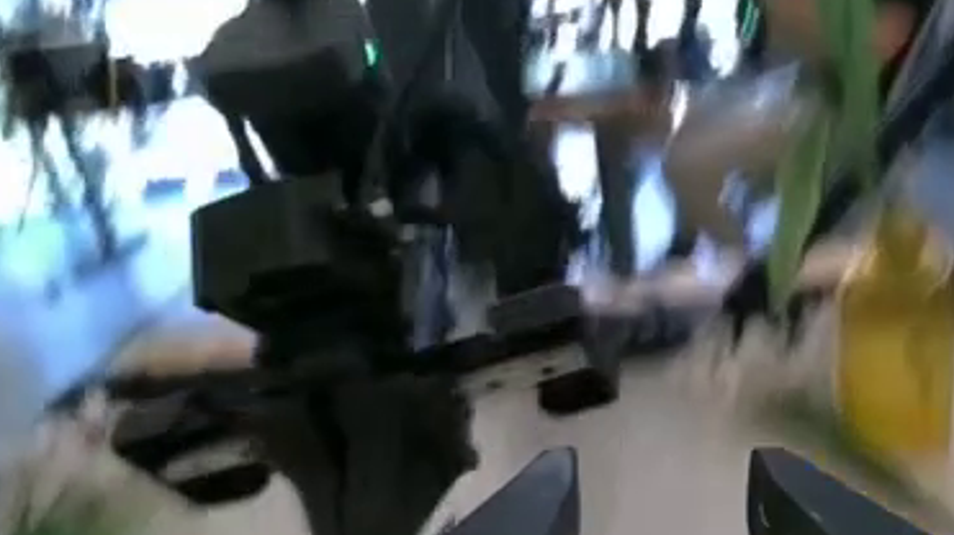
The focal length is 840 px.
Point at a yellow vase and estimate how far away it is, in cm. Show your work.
Location: (901, 289)
Endpoints: (894, 458), (903, 206)
Size in the image = √((903 − 894)² + (458 − 206)²) = 252 px
Real size ≈ 14.3 cm
Depth = focal length × real size / size in the image = 840 × 14.3 / 252 = 47.7 cm
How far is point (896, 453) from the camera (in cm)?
47.2
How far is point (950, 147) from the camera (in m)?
0.563
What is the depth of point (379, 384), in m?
0.294
